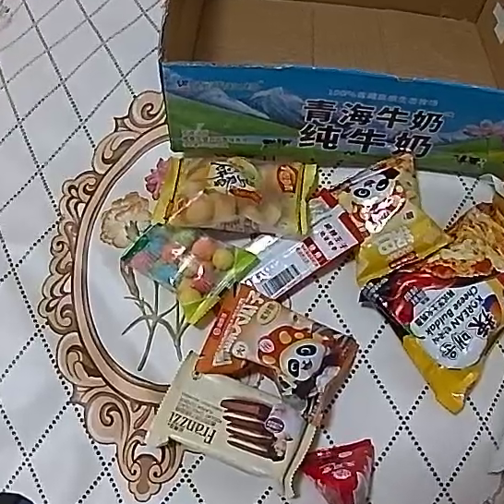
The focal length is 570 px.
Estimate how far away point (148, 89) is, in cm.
51.8
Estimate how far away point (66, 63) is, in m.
0.534
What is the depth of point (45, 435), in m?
0.436
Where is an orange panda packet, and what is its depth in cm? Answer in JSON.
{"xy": [258, 334], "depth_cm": 43.6}
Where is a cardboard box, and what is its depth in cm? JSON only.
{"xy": [318, 39], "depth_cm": 55.0}
